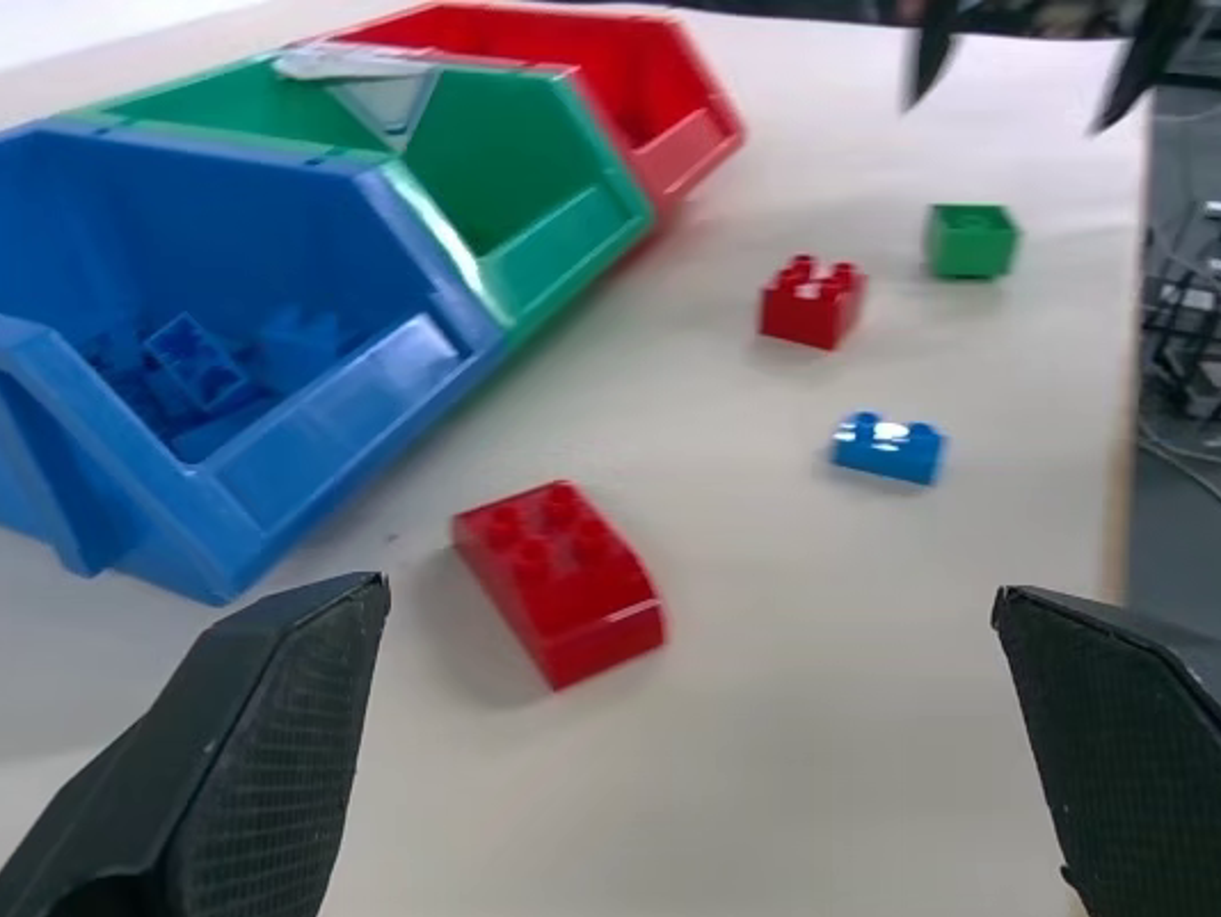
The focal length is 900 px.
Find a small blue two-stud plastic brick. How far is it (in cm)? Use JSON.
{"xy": [904, 451], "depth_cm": 26.4}
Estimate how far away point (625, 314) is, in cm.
35.3
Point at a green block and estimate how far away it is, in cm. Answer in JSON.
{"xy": [970, 238], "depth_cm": 36.1}
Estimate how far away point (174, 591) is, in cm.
23.5
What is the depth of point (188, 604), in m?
0.234
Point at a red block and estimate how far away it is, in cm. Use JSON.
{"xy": [563, 577], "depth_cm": 21.5}
